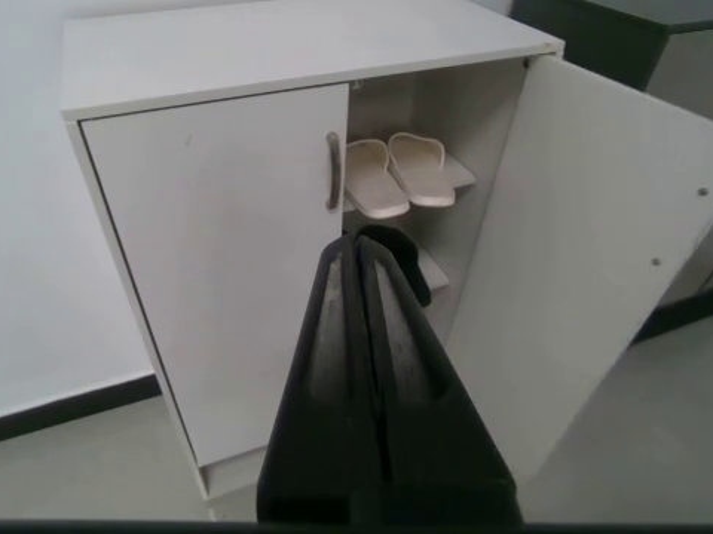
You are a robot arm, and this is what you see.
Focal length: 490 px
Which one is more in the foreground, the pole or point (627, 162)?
No pole in this image.
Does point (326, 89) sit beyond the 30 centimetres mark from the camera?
Yes.
